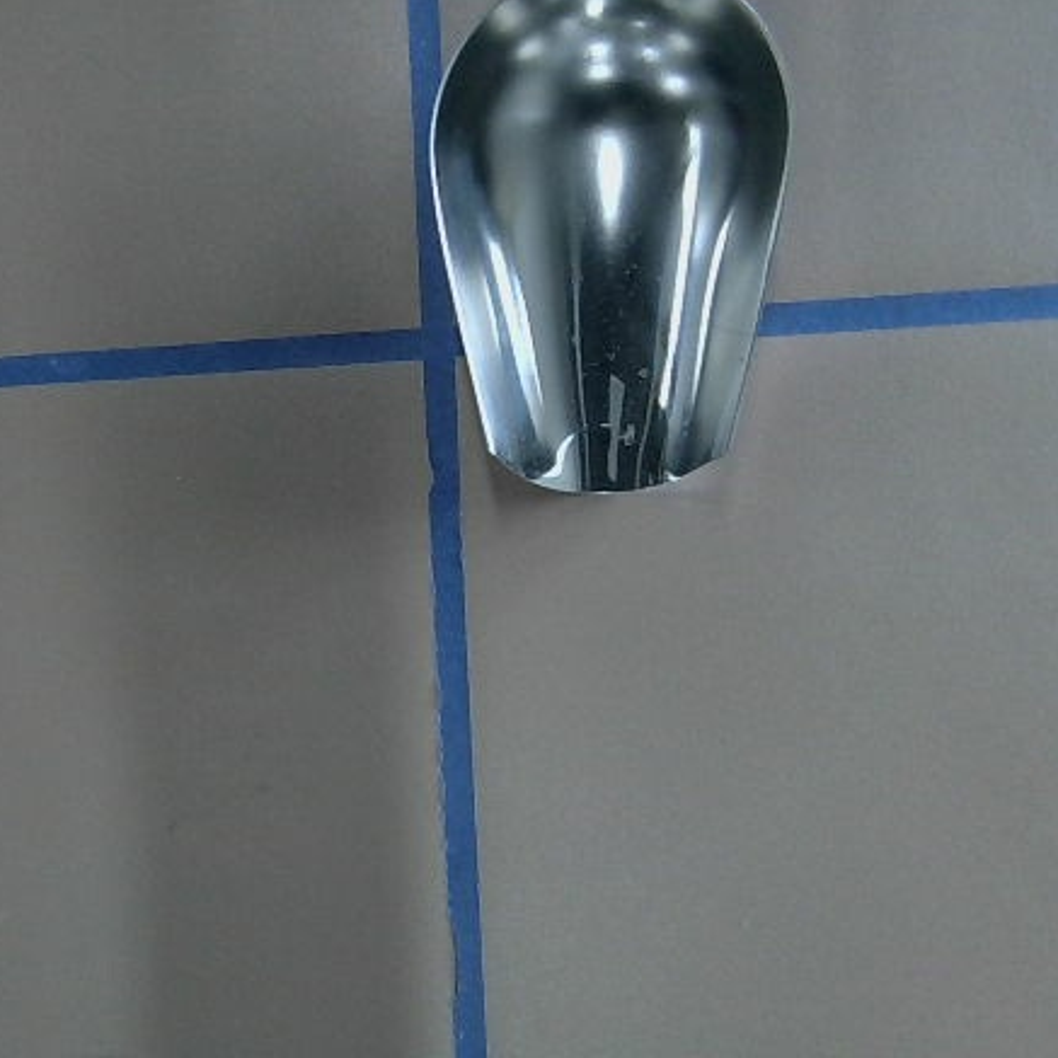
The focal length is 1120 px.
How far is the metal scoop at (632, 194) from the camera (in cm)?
30.8
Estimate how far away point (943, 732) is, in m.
0.331
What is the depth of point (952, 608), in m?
0.331
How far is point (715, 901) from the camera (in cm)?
33.9
